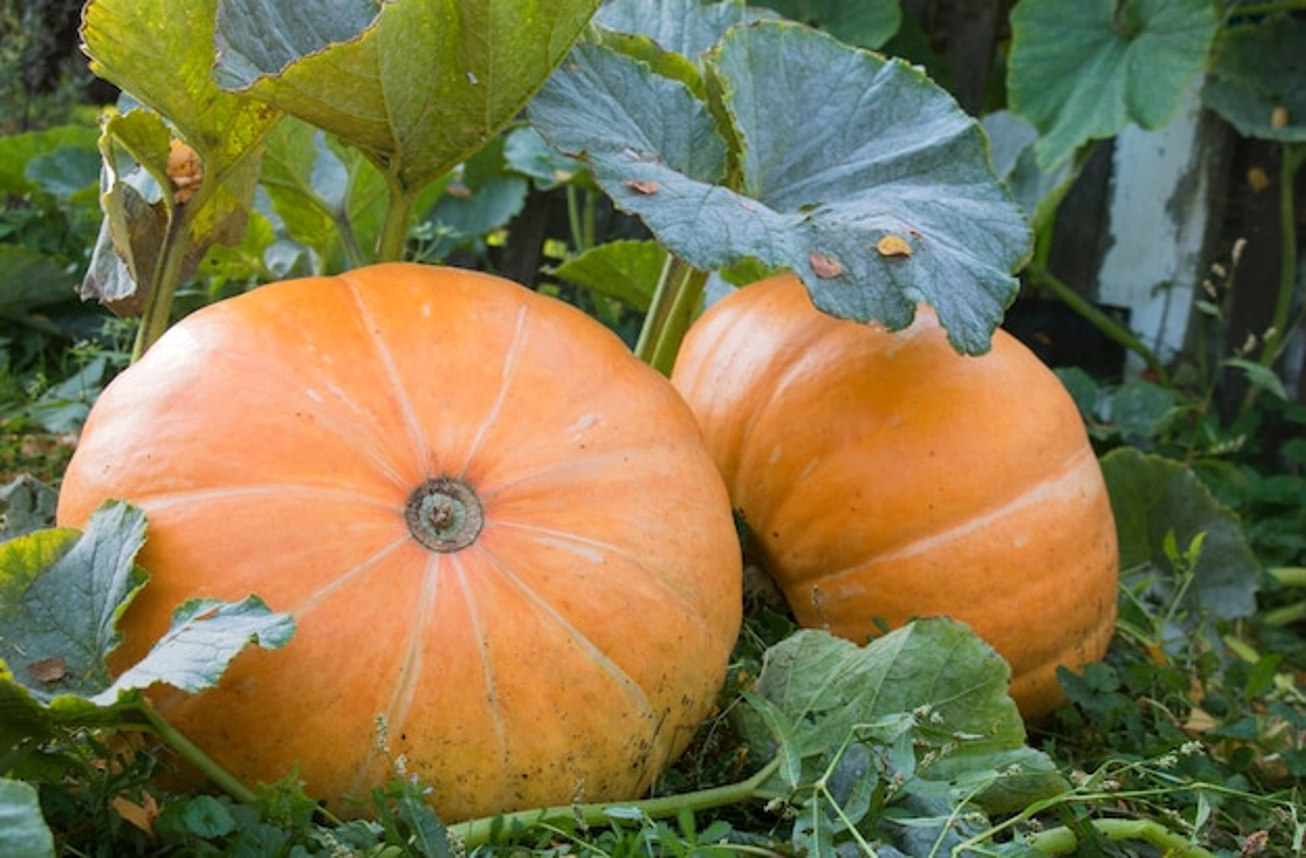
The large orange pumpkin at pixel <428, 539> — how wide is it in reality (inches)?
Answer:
14.8 in
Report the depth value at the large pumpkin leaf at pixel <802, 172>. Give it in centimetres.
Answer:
145.0 cm
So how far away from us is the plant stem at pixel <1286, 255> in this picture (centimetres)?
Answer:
227.6 cm
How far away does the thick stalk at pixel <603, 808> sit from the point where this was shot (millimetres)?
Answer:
1162 mm
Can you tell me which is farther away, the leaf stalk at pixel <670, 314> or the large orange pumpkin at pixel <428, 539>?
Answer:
the leaf stalk
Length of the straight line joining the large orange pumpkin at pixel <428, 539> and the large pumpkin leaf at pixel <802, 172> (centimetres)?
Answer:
39.1 cm
